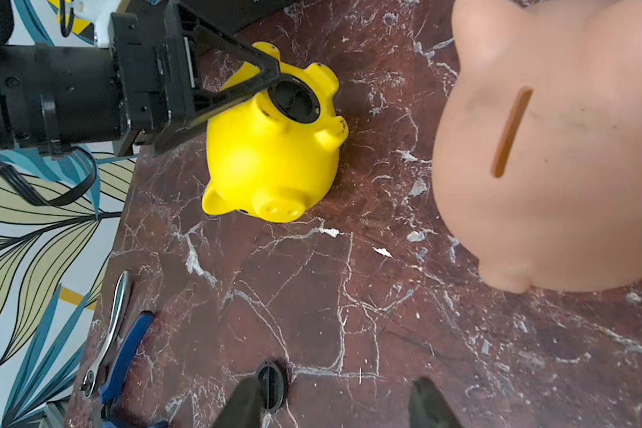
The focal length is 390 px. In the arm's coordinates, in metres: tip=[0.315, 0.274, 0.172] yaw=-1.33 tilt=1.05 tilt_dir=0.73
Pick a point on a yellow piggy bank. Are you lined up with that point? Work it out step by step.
Yellow piggy bank: at (272, 140)
Spot straight below the gripper: (524, 378)
Error right in the image ≈ -0.106 m
Error up in the image ≈ 0.128 m
Image right, in the arm's axes = (cos(yaw), sin(yaw)) = (cos(-1.33), sin(-1.33)) = (0.238, -0.971)
Image up, in the arm's axes = (-sin(yaw), cos(yaw)) = (0.971, 0.238)
Move = error right * image right + error up * image up = -0.106 * (0.238, -0.971) + 0.128 * (0.971, 0.238) = (0.099, 0.133) m
New position = tip + move = (0.315, 0.274) + (0.099, 0.133) = (0.414, 0.407) m
Length of the move = sqrt(0.099^2 + 0.133^2) = 0.166 m
Lined up (within 0.02 m)? 0.166 >= 0.02, so no
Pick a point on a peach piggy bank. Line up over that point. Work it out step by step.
Peach piggy bank: at (580, 140)
Spot straight below the gripper: (524, 378)
Error right in the image ≈ 0.058 m
Error up in the image ≈ 0.070 m
Image right, in the arm's axes = (cos(yaw), sin(yaw)) = (cos(-1.33), sin(-1.33)) = (0.238, -0.971)
Image up, in the arm's axes = (-sin(yaw), cos(yaw)) = (0.971, 0.238)
Move = error right * image right + error up * image up = 0.058 * (0.238, -0.971) + 0.070 * (0.971, 0.238) = (0.082, -0.040) m
New position = tip + move = (0.315, 0.274) + (0.082, -0.040) = (0.397, 0.234) m
Length of the move = sqrt(0.082^2 + (-0.040)^2) = 0.091 m
Lined up before the move (within 0.02 m)? 0.091 >= 0.02, so no
